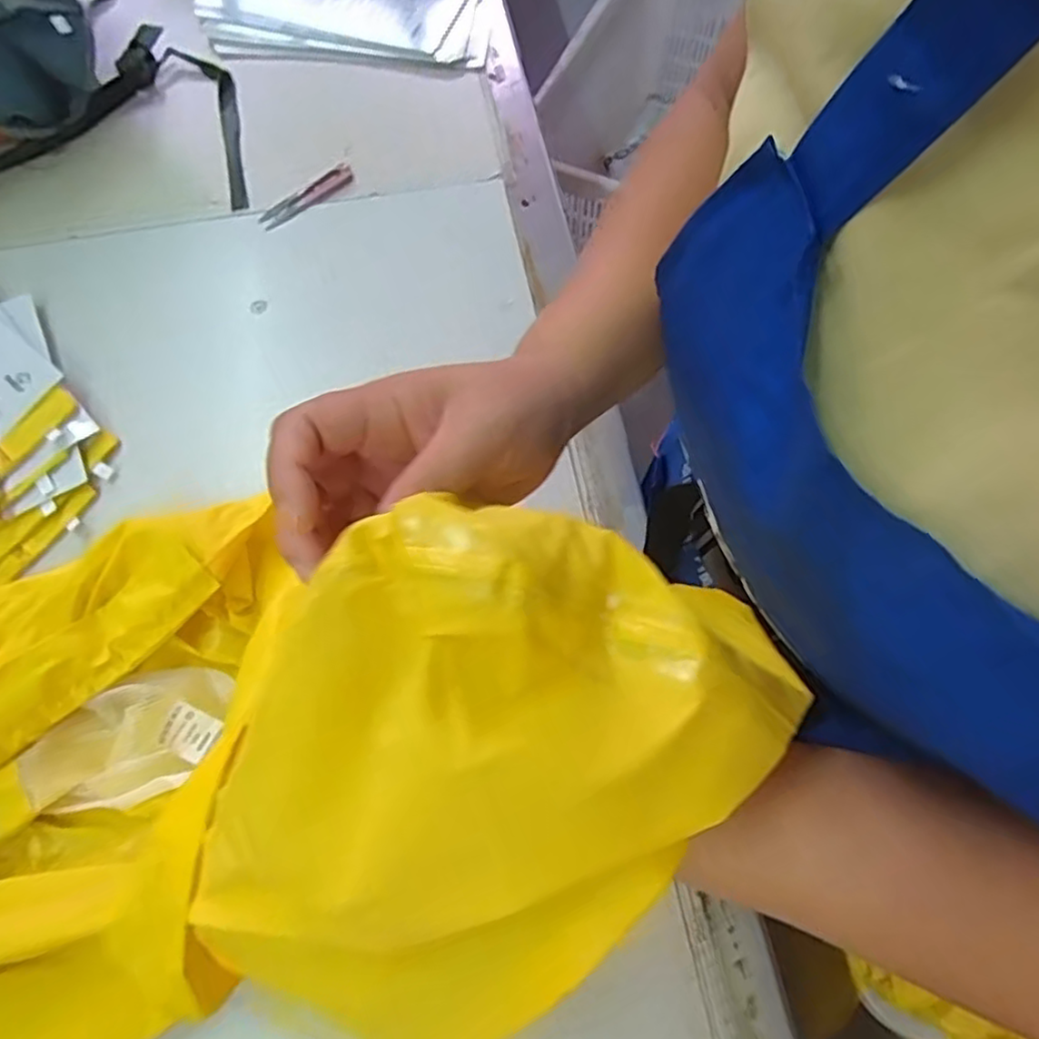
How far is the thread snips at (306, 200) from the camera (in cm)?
65.0
